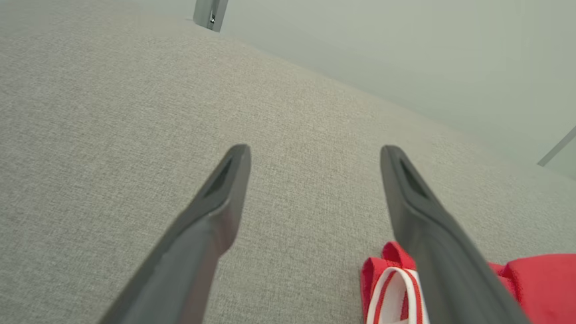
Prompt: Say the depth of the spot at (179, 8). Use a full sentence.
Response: In this image, the depth of the spot at (179, 8) is roughly 0.685 meters.

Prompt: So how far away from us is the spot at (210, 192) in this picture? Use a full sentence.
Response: From the viewpoint of this photo, the spot at (210, 192) is 0.087 meters away.

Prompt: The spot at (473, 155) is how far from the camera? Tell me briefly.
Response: The scene depth at the spot at (473, 155) is 0.428 meters.

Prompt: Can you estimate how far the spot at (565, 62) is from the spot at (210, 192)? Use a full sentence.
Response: Going straight from the spot at (210, 192) to the spot at (565, 62) covers 0.898 meters.

